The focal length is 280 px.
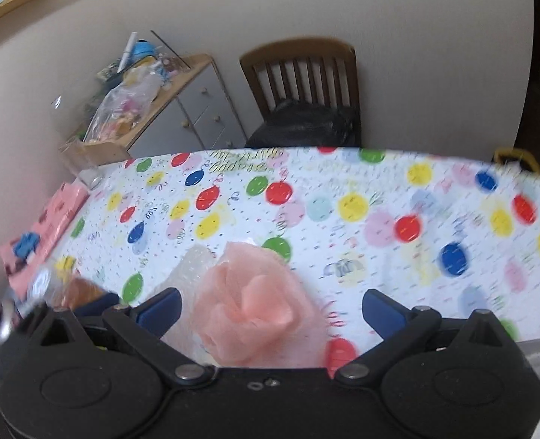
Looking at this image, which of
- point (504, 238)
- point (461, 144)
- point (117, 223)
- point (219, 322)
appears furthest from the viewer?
point (461, 144)

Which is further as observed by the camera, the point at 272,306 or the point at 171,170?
the point at 171,170

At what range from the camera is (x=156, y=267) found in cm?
38.5

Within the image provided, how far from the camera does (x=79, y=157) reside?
58.1cm

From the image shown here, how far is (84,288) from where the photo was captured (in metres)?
0.206

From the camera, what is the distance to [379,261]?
292 mm

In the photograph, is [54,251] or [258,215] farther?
[54,251]

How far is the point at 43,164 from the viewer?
2.194 feet

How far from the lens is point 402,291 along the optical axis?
0.263 metres

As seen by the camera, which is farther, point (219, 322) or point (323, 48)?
point (323, 48)

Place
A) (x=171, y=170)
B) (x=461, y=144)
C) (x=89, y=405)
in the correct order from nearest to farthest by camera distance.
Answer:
(x=89, y=405)
(x=171, y=170)
(x=461, y=144)

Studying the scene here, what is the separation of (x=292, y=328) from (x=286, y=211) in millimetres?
181

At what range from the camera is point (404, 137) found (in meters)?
1.012

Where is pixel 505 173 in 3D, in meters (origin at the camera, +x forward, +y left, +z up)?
(0.298, -0.345, 0.070)

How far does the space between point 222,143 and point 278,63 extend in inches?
15.09

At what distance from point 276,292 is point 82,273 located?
0.413m

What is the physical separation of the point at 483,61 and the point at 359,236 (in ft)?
2.990

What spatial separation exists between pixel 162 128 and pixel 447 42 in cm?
97.2

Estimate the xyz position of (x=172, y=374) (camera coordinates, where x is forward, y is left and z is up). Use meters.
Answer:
(0.058, 0.024, -0.038)

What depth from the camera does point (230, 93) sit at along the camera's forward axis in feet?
3.583

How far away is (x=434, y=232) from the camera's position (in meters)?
0.289

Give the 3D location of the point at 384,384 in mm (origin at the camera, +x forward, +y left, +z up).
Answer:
(53, -26, -38)

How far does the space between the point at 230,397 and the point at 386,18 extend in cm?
100.7
